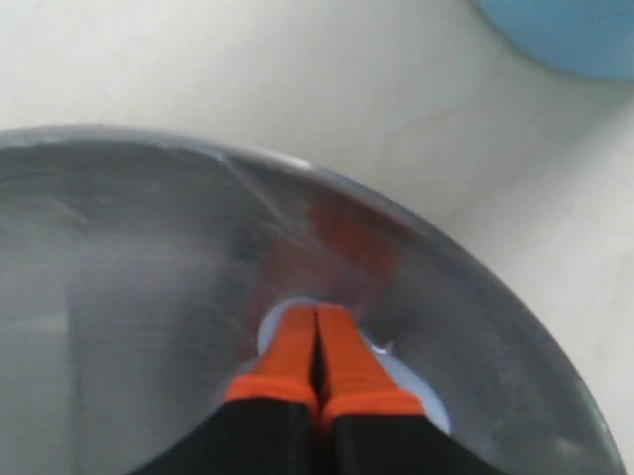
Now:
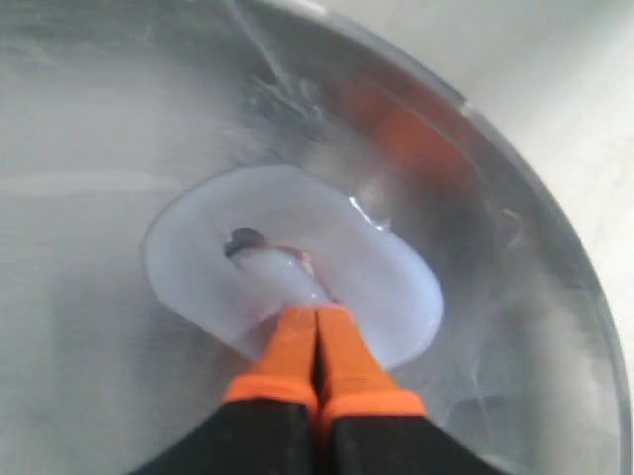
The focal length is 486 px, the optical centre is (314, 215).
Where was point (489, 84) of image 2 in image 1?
[479, 213]
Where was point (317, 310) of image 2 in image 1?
moved
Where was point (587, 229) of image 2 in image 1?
[587, 348]
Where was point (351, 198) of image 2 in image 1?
hidden
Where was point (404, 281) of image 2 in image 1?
hidden
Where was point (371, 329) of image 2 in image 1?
hidden
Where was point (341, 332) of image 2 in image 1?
moved
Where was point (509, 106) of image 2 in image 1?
[500, 232]
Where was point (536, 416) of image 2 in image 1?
out of view
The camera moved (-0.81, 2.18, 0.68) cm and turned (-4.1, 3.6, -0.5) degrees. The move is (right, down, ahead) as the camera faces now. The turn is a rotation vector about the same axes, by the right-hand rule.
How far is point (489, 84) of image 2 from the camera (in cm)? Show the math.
Match in image 1: (479, 213)
Lens distortion: small
Without the rotation = (479, 213) rotated by (4.1, -3.6, 0.5) degrees = (446, 180)
Disparity in y = 180 − 84 = 96 px
Pixels from centre = 180 − 215 = -35 px
Depth = (focal length × move down − pixels from centre × move ahead) / disparity = (486 × 2.18 − (-35) × 0.68) / 96 = (1059.48 − (-23.8)) / 96 = 1083.28 / 96 = 11.3 cm
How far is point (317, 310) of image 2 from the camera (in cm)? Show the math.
Match in image 1: it moved, so can't triangulate
Depth by eye ≈ 11.3 cm
